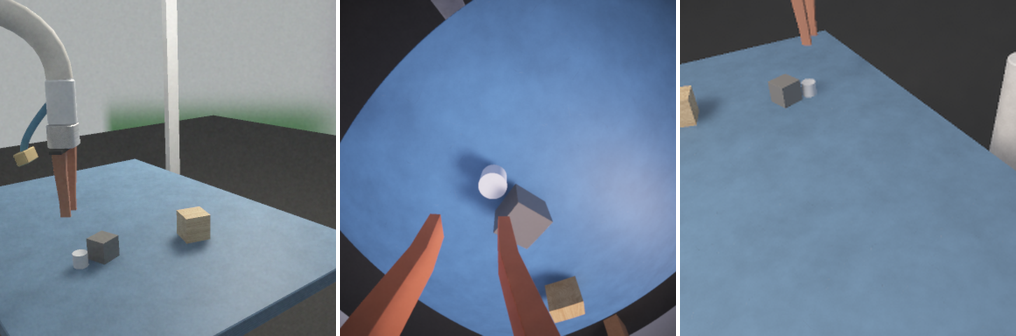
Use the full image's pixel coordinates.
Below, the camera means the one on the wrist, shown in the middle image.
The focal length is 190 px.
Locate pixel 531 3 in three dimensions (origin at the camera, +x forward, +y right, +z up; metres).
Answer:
(0.157, 0.031, 0.185)

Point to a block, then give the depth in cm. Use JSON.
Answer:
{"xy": [524, 215], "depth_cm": 18.9}

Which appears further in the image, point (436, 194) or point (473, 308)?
point (473, 308)

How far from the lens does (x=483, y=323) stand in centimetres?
34.8

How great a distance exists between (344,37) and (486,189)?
139.8cm

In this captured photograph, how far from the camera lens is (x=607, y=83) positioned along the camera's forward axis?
189 millimetres

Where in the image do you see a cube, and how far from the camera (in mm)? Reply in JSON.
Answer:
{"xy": [564, 300], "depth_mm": 251}

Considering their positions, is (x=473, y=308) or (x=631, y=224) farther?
(x=473, y=308)

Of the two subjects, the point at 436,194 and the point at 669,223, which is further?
the point at 669,223

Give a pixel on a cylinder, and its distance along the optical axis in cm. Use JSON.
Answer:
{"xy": [492, 182], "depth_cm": 19.6}

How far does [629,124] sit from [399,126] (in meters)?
0.287

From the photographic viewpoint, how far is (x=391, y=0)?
63.5cm

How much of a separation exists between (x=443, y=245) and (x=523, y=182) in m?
0.156

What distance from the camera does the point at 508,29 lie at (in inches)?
6.63

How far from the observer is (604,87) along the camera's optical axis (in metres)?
0.191

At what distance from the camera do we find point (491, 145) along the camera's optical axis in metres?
0.211

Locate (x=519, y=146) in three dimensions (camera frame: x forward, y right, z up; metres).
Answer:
(0.212, 0.013, 0.025)

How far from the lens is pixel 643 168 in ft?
0.738

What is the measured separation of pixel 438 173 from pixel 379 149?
0.090m

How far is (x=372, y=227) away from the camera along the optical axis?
25.0 centimetres
